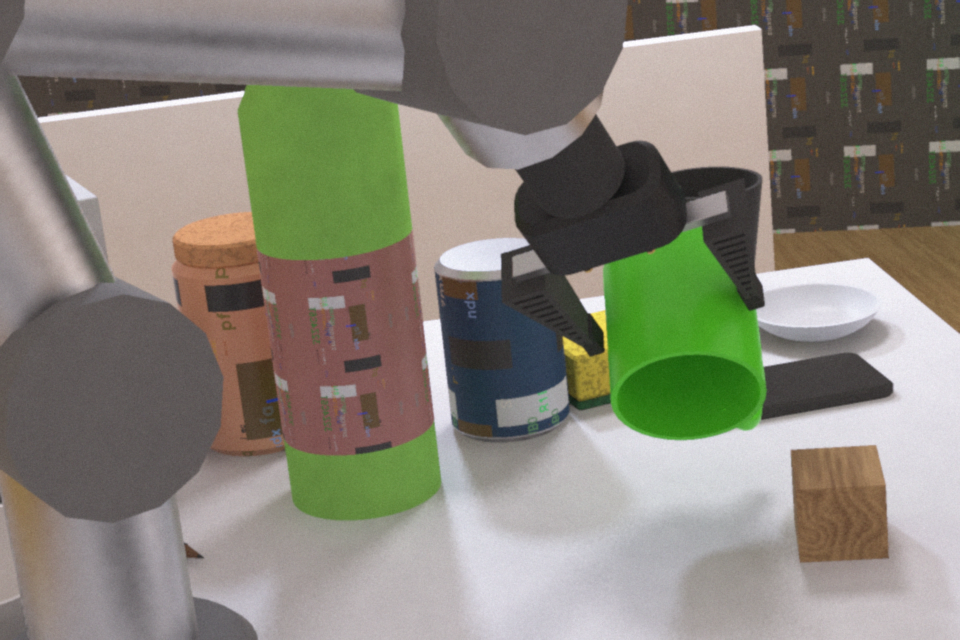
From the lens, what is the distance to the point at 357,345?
43.39 inches

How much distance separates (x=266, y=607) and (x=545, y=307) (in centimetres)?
21.3

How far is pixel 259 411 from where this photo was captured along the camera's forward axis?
1.227m

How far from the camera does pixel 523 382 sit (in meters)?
1.207

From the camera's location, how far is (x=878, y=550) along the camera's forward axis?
3.355 feet

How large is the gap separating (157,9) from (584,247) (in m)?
0.276

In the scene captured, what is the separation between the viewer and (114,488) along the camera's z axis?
2.794ft

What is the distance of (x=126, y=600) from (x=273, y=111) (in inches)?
11.82

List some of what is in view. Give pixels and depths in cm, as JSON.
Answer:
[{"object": "can", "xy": [496, 351], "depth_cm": 119.9}, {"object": "mug", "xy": [680, 321], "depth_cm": 103.9}]

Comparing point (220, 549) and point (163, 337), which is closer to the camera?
point (163, 337)

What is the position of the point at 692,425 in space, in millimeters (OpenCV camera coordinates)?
(116, 58, 1094)

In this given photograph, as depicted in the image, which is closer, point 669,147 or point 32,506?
point 32,506

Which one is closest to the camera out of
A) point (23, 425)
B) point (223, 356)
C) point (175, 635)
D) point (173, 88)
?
point (23, 425)

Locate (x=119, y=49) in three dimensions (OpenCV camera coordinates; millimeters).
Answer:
(-146, -110, 813)

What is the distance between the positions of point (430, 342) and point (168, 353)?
0.568 metres

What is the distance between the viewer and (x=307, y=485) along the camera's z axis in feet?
3.743

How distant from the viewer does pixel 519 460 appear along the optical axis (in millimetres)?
1194

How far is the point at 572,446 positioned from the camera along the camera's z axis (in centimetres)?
120.6
